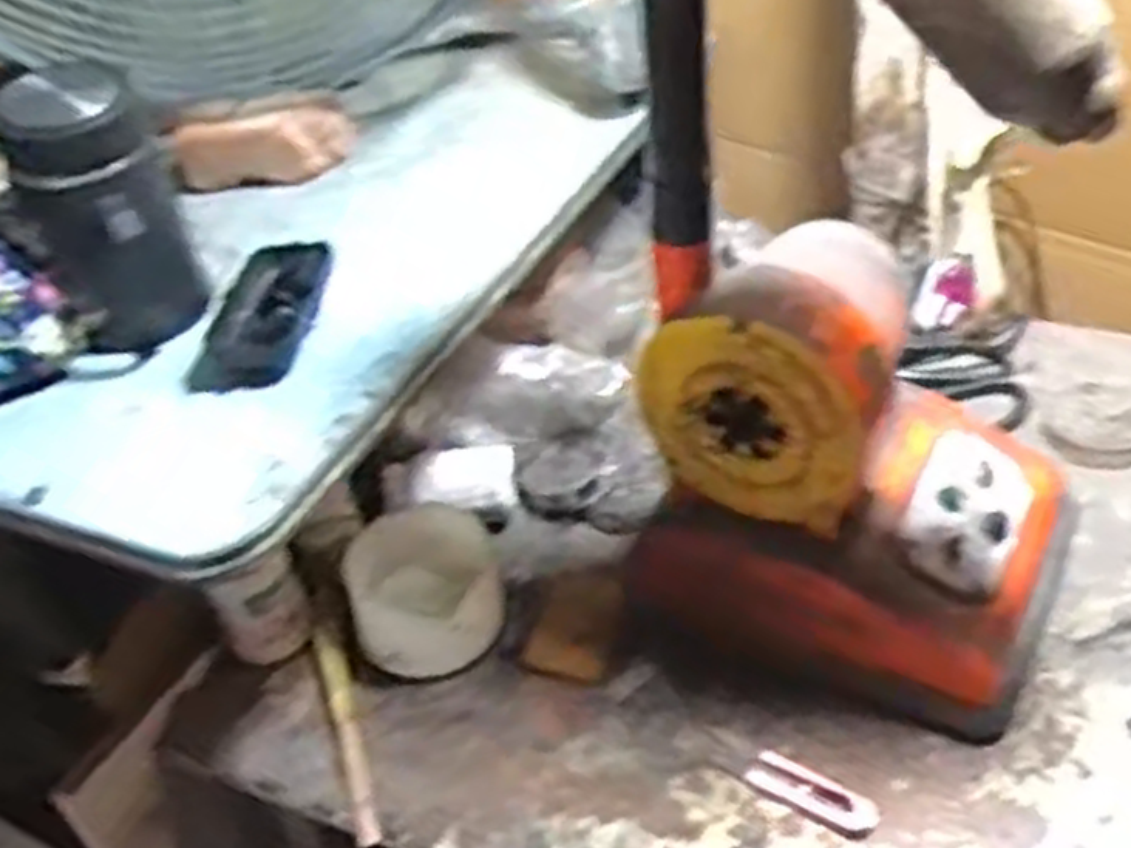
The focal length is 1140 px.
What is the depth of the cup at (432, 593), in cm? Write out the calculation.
Edges: (422, 506), (422, 682)
Actual size ≈ 11.0 cm
Apparent size = 682 − 506 = 176 px
Depth = focal length × actual size / apparent size = 1140 × 11.0 / 176 = 71.2 cm
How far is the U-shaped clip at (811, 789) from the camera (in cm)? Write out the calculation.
Edges: (750, 764), (876, 829)
Actual size ≈ 7.5 cm
Apparent size = √((876 − 750)² + (829 − 764)²) = 142 px
Depth = focal length × actual size / apparent size = 1140 × 7.5 / 142 = 60.2 cm
